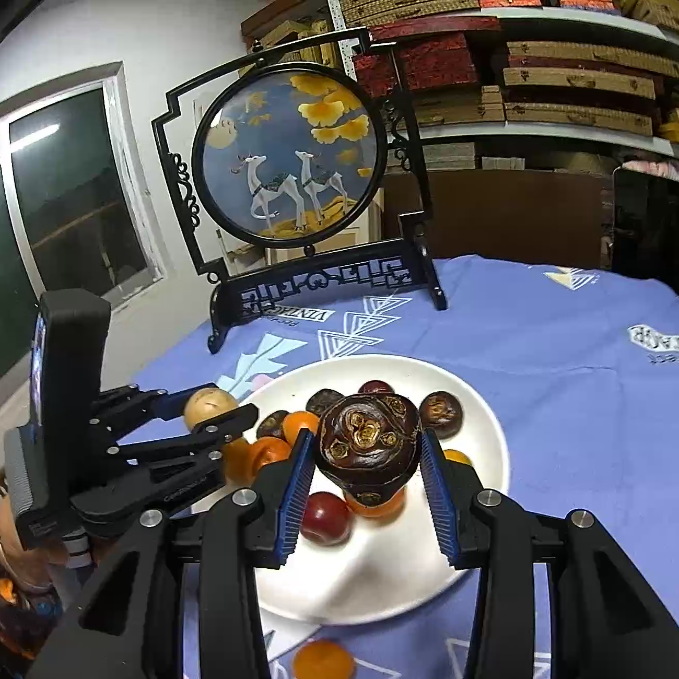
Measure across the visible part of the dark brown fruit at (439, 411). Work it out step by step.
Physical size ~ 4.0 cm
Edges: (422, 400), (460, 426)
Size in the image = sqrt((460 - 422)**2 + (426 - 400)**2) = 46 px
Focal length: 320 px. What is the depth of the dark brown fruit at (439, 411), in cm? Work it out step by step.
Depth = focal length * physical size / size in the image = 320 * 4.0 / 46 = 27.8 cm
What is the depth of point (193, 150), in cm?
37.8
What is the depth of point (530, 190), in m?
0.875
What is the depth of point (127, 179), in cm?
93.1
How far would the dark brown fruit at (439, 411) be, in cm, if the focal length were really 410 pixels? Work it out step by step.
Depth = focal length * physical size / size in the image = 410 * 4.0 / 46 = 35.7 cm
